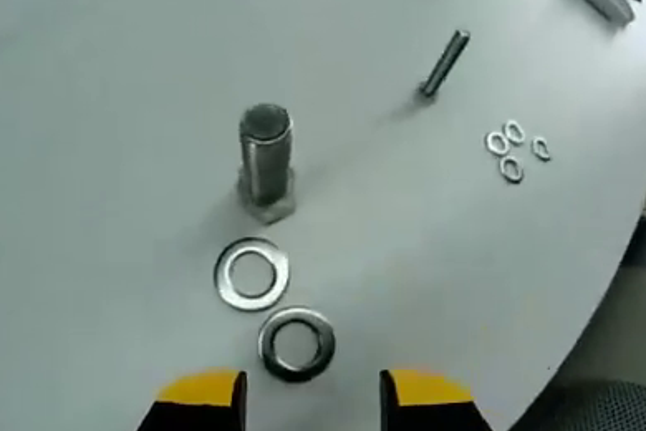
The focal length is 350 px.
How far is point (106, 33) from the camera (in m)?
0.214
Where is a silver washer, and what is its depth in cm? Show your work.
Position in the image: (260, 247)
Endpoints: (214, 274), (289, 274)
Size in pixels = 289 - 214 = 75 px
True size ≈ 3.7 cm
Distance = focal length × true size / size in pixels = 350 × 3.7 / 75 = 17.3 cm
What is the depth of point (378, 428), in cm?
15.1
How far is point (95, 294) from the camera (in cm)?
15.8
